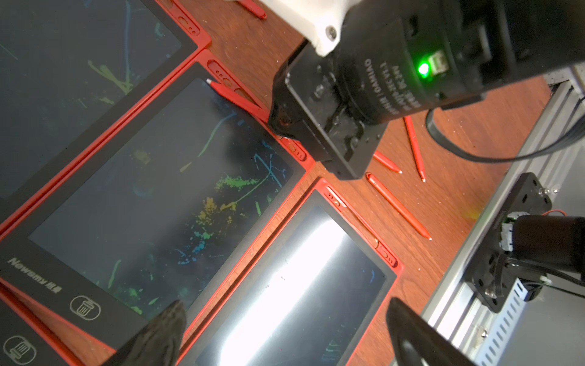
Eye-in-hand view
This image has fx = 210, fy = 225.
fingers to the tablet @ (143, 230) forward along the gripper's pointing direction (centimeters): 7.2
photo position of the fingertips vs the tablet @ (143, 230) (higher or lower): lower
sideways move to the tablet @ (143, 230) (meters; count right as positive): -0.118
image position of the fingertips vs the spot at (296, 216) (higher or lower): lower
